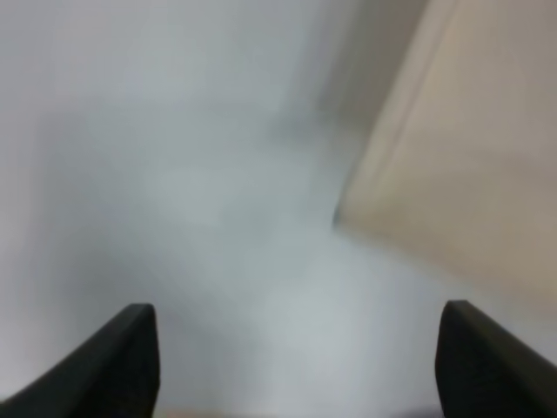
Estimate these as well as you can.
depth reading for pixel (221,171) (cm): 27.4
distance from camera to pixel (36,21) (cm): 24.6
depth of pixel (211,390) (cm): 34.1
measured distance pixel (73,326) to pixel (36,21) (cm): 17.6
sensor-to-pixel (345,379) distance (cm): 33.2
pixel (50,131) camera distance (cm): 26.9
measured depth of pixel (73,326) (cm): 32.3
